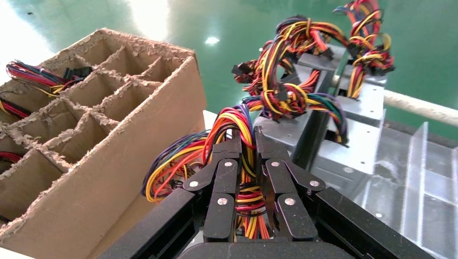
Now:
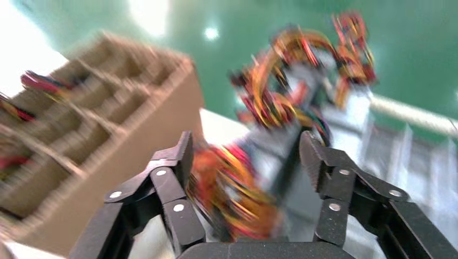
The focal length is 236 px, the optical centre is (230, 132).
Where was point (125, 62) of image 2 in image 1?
[121, 54]
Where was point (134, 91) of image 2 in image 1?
[132, 85]
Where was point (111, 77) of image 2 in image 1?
[107, 70]
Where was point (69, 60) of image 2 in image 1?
[62, 51]
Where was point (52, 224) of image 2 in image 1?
[35, 225]
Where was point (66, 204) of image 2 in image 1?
[52, 203]
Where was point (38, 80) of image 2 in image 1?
[26, 70]
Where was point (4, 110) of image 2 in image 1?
out of view
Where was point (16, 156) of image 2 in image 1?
[1, 151]
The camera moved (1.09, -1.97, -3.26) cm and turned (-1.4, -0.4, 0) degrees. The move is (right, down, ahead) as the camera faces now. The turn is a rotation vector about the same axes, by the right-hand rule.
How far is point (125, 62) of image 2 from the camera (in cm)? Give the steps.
Match in image 1: (121, 54)
Lens distortion: small
Without the rotation = (121, 54) rotated by (1.4, 0.4, 0) degrees = (122, 48)
Shift in y = 48 - 62 = -14 px
Pixels from centre = 48 - 132 = -84 px
Depth = (focal length * move down - pixels from centre * move ahead) / shift = (236 * (-1.97) - (-84) * (-3.26)) / (-14) = (-464.92 - 273.84) / (-14) = -738.76 / (-14) = 52.8 cm
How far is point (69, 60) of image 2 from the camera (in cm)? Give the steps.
Match in image 1: (62, 51)
Lens distortion: small
Without the rotation = (62, 51) rotated by (1.4, 0.4, 0) degrees = (63, 45)
Shift in y = 45 - 60 = -15 px
Pixels from centre = 45 - 132 = -87 px
Depth = (focal length * move down - pixels from centre * move ahead) / shift = (236 * (-1.97) - (-87) * (-3.26)) / (-15) = (-464.92 - 283.62) / (-15) = -748.54 / (-15) = 49.9 cm
